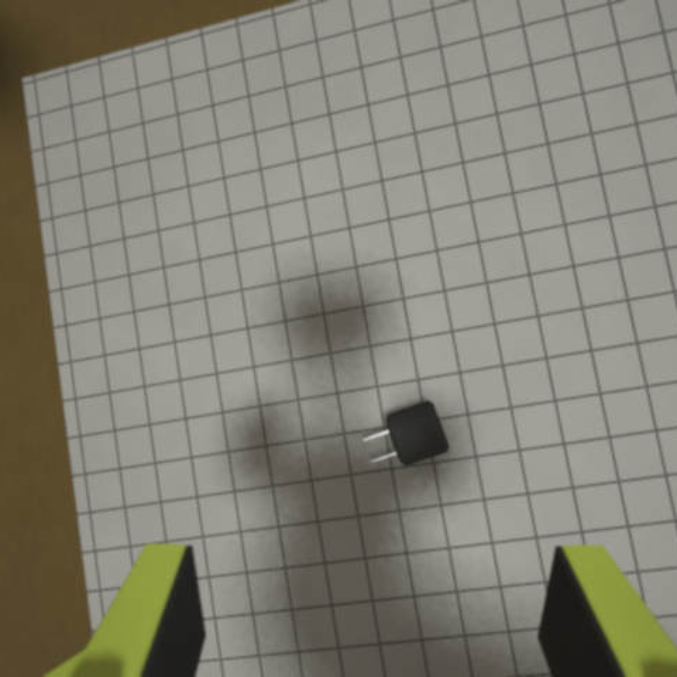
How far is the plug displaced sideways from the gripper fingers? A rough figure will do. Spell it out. Three centimetres right
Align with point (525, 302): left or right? Right
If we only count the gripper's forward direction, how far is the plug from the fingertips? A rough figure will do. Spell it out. Eighteen centimetres
